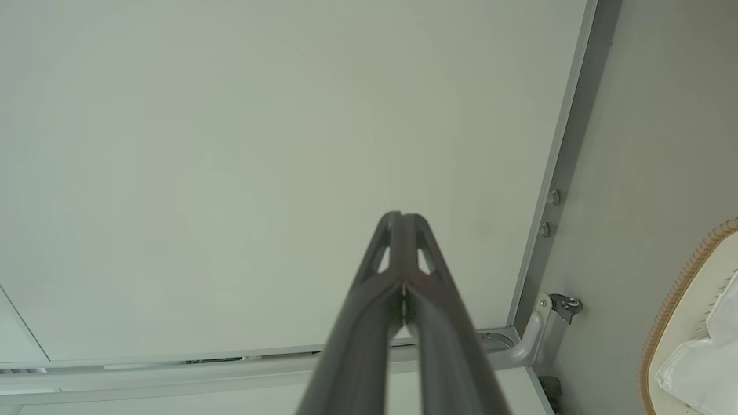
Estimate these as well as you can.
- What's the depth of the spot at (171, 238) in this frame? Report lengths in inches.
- 30.9 in
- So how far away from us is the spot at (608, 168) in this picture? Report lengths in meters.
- 0.681 m
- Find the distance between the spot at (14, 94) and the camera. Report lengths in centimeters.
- 61.3 cm
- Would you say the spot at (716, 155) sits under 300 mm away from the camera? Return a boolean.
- False
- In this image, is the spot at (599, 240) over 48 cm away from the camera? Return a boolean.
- True
